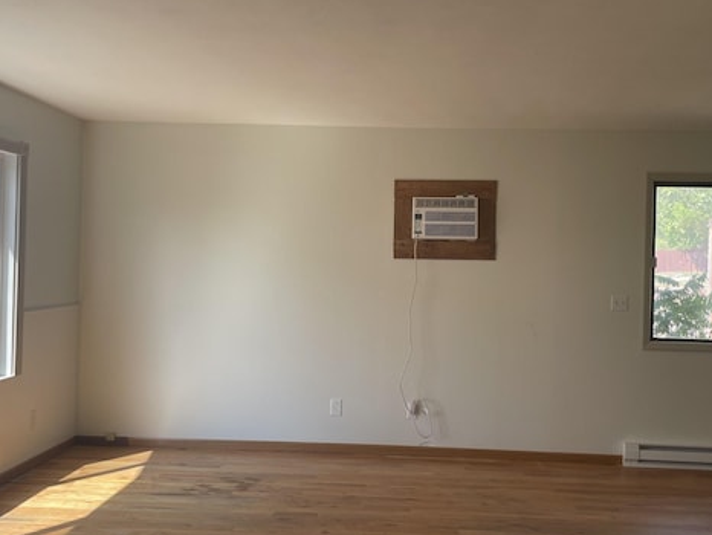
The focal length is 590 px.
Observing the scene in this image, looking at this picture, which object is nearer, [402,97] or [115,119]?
[402,97]

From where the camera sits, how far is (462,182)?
414 cm

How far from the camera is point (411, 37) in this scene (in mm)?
2458

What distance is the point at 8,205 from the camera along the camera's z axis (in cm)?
363

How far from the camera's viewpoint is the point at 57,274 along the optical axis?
410cm

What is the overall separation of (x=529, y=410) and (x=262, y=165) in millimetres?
2573

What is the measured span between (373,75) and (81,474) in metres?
3.01

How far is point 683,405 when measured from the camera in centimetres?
401

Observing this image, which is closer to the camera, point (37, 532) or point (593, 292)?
point (37, 532)

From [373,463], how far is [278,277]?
1.45 metres

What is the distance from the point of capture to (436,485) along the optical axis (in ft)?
12.0

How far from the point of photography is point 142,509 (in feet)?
10.8

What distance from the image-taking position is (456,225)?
4.11m

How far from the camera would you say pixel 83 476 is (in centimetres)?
377

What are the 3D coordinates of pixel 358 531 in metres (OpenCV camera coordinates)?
(0.01, 1.35, 3.03)

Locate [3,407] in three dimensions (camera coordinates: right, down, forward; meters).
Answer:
(-2.08, 0.83, 3.59)

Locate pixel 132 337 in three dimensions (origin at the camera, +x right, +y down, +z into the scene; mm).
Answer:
(-1617, 503, 4353)

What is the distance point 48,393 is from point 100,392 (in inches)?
15.5

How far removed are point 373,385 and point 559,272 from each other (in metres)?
1.54

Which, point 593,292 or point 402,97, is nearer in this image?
point 402,97

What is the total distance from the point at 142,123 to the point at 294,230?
1341 millimetres
